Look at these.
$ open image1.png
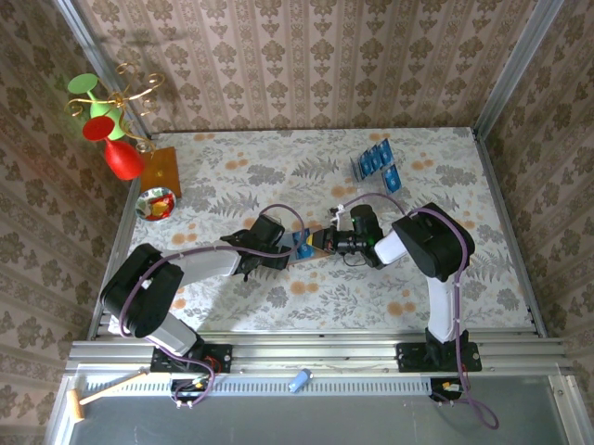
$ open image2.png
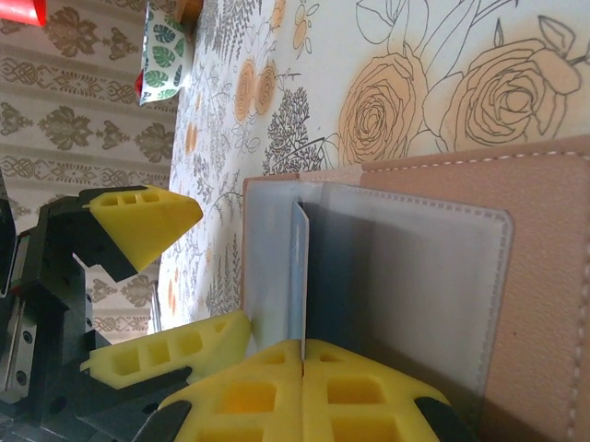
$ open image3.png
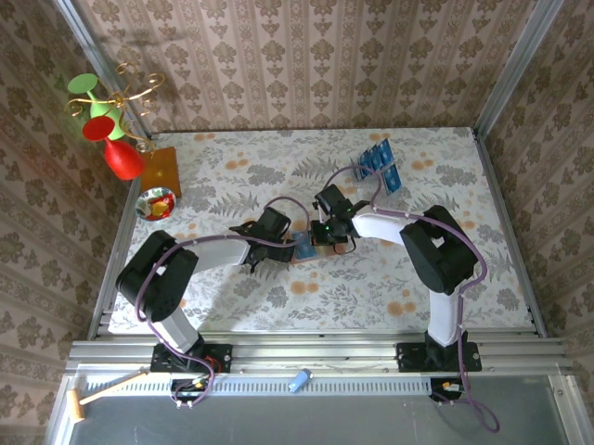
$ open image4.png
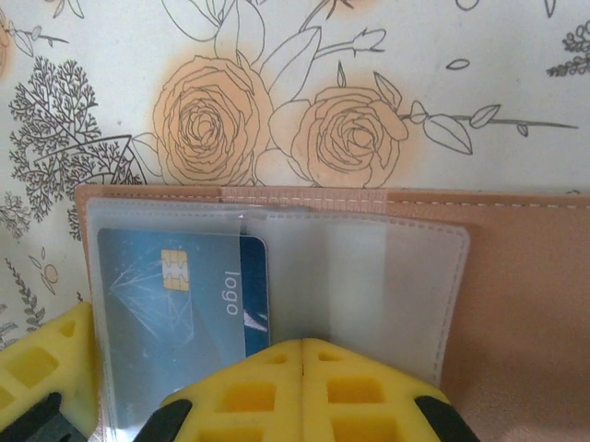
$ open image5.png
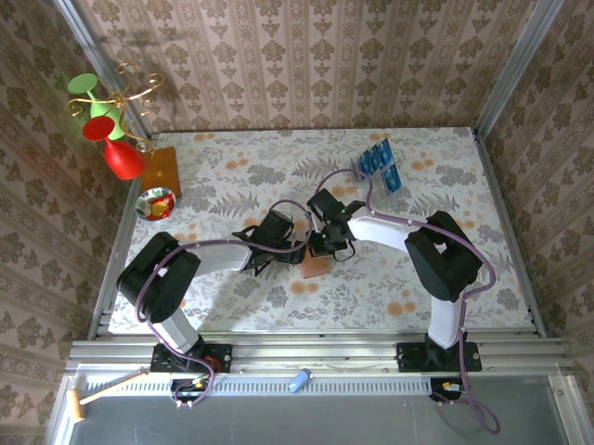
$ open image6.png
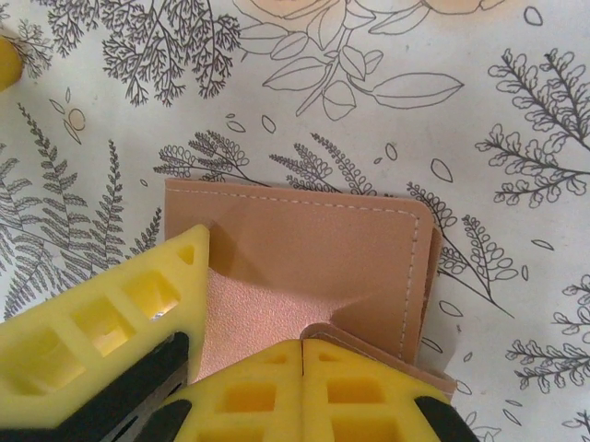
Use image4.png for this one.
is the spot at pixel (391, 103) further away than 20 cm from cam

No

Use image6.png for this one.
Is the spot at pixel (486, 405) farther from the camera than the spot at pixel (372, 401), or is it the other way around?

It's the spot at pixel (486, 405).

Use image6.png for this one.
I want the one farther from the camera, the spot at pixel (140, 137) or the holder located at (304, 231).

That's the spot at pixel (140, 137).

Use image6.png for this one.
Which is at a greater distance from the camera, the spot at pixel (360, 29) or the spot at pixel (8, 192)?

The spot at pixel (8, 192) sits farther back.

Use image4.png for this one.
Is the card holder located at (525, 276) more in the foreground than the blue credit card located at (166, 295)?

Yes

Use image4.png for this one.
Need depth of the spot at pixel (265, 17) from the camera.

Close to 9.1 cm.

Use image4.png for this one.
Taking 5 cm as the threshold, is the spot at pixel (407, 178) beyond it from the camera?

Yes

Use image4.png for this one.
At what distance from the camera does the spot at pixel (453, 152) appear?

About 7.8 cm.

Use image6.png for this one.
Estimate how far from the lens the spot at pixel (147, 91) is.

I'd estimate 11.2 cm.

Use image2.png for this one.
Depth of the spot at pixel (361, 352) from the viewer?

I'd say 10.2 cm.

